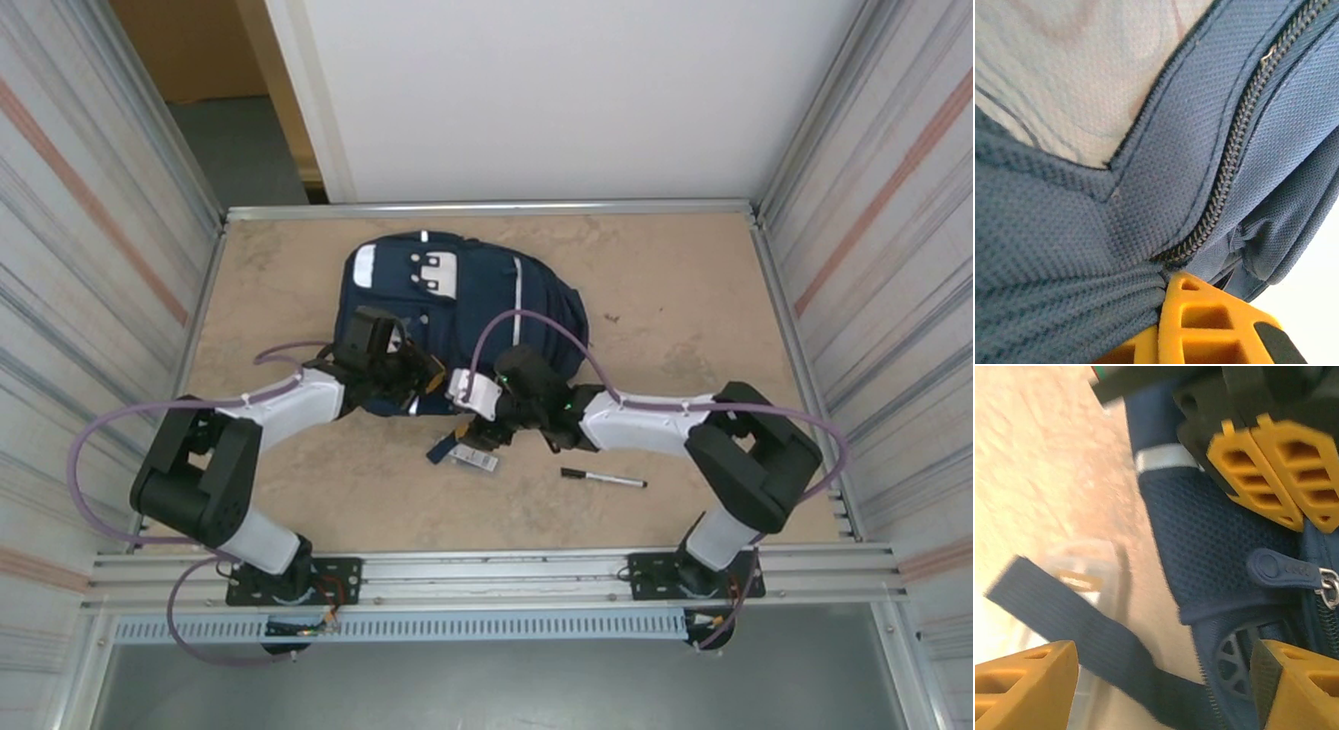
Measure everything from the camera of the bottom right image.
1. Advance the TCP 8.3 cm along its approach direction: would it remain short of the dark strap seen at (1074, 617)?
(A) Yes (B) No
B
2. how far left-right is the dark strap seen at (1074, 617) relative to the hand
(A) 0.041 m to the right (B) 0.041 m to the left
B
